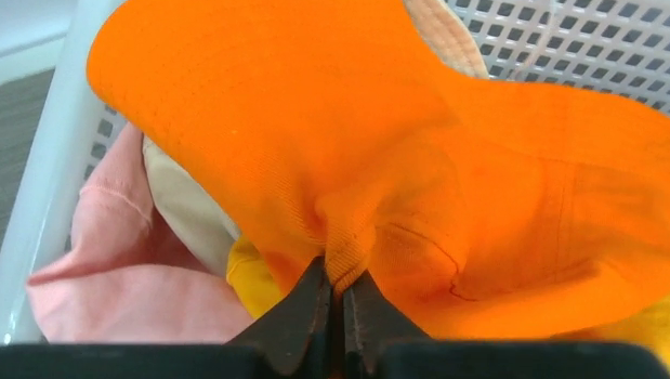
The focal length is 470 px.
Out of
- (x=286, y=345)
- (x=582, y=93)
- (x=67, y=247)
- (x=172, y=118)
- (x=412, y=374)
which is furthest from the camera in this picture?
(x=582, y=93)

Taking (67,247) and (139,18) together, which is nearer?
(139,18)

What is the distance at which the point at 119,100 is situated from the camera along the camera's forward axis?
6.41 inches

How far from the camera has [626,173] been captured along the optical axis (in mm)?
211

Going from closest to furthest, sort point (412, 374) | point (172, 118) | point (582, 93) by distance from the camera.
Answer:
point (412, 374) < point (172, 118) < point (582, 93)

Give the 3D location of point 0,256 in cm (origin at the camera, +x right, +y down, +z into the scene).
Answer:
(-12.8, 2.6, 17.9)

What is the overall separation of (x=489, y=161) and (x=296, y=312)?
0.133 metres

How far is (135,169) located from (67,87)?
4.1 centimetres

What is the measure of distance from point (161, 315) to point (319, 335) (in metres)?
0.113

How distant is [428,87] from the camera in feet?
0.625

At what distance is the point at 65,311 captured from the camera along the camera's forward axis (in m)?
0.169

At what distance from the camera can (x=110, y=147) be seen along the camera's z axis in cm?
19.7

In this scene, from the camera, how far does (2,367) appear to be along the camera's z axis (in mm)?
34

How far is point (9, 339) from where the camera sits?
0.175 meters

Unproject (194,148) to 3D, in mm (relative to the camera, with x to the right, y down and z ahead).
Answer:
(-47, -14, 159)

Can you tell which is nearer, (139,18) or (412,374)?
(412,374)

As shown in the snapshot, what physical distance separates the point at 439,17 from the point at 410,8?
0.016 metres

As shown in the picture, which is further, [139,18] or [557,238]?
[557,238]

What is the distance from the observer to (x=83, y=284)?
0.174 m

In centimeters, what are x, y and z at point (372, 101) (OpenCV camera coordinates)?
(1.5, -3.3, 18.0)

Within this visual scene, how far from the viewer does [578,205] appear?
0.205 m

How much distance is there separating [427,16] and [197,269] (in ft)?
0.523

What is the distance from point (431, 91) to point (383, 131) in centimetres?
3.1
